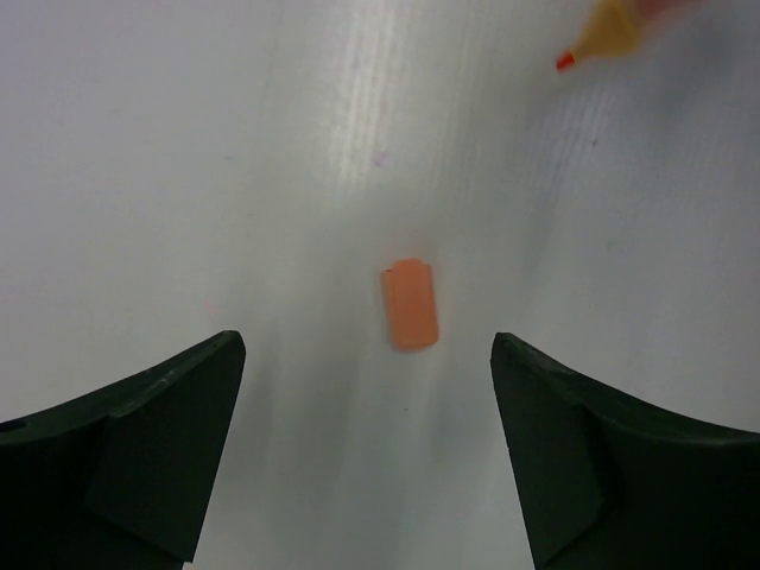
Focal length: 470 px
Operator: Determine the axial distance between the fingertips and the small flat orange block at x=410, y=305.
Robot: 0.05 m or so.
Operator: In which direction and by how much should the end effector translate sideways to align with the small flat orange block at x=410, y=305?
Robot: 0.02 m right, approximately.
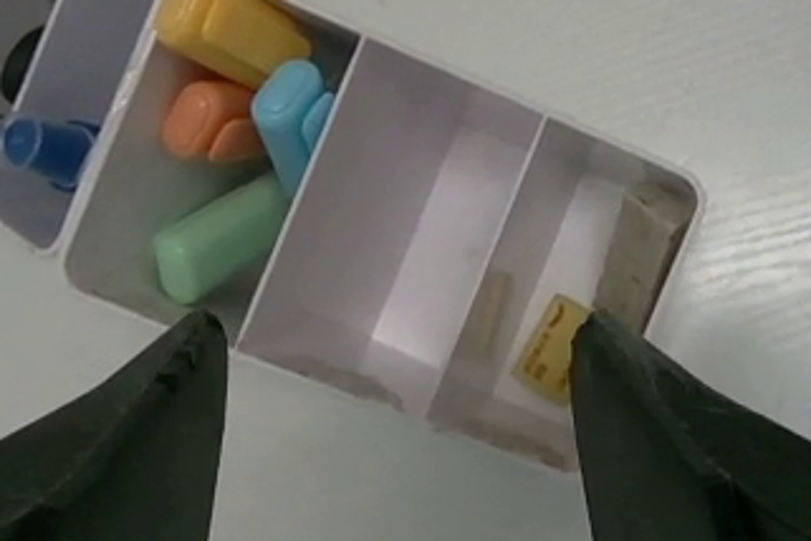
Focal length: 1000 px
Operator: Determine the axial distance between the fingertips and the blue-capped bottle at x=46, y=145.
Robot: 0.11 m or so.
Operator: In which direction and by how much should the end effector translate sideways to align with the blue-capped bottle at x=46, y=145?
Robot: 0.10 m left, approximately.
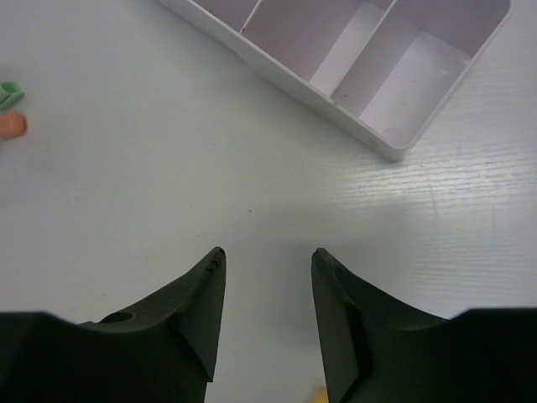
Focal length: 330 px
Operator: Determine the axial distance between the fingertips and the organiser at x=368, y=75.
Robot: 0.11 m or so.
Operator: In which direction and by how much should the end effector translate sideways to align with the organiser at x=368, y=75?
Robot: 0.06 m right, approximately.
